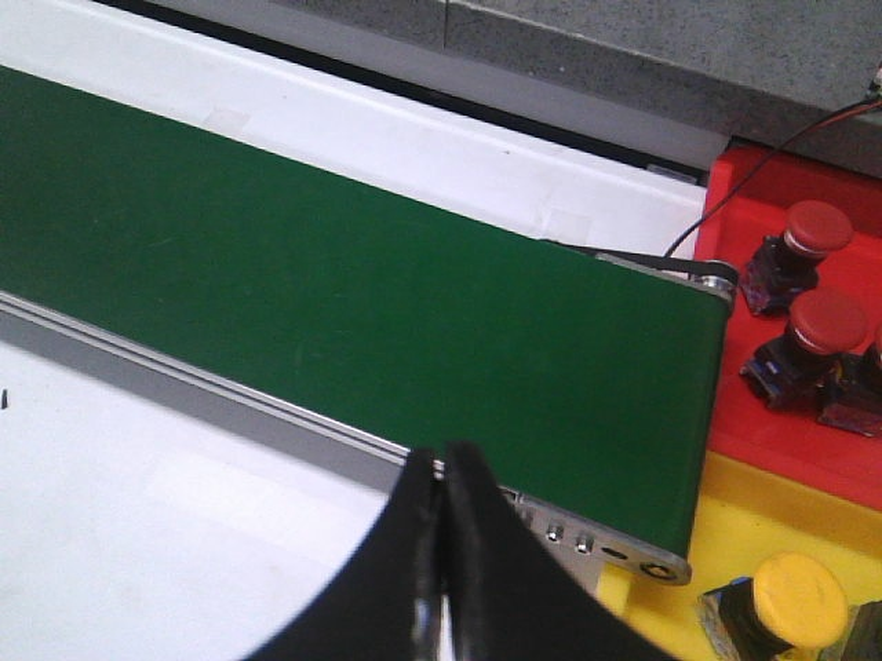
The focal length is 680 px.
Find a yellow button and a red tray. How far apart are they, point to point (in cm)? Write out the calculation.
Yellow button: pixel (801, 605), depth ≈ 27.7 cm
Red tray: pixel (831, 460), depth ≈ 39.4 cm
Difference in the image plane ≈ 8.7 cm
Depth difference = 39.4 − 27.7 = 11.7 cm
Total distance = √(difference in the image plane² + depth difference²) = √(8.7² + 11.7²) = 14.6 cm
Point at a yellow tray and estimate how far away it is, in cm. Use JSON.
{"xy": [754, 515], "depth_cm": 37.3}
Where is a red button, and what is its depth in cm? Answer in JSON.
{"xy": [828, 322], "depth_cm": 35.8}
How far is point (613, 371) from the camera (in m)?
0.34
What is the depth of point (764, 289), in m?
0.44
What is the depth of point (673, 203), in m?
0.51
